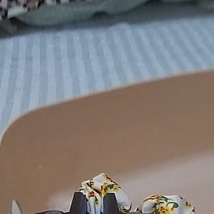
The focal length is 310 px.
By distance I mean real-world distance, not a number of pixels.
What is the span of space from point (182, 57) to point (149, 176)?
0.25 meters

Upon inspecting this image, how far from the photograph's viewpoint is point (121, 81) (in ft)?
1.50

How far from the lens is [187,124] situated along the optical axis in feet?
0.99

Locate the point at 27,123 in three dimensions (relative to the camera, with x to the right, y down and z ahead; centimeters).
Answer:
(-6.3, 1.3, 24.0)

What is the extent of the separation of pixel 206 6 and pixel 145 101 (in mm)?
501

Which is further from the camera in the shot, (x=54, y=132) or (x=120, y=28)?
(x=120, y=28)

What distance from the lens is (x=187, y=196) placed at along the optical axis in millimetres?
298

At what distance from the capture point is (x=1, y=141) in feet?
0.70

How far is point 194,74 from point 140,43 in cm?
27.9

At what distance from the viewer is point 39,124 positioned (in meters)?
0.25

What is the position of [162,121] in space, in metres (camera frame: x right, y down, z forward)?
(0.053, 0.014, 0.291)

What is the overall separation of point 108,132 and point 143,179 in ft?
0.24

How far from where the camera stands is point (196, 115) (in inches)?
11.78

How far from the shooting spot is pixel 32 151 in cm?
25.4

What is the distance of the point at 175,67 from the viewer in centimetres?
48.1

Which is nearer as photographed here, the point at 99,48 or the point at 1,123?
the point at 1,123

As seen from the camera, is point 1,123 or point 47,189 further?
point 1,123
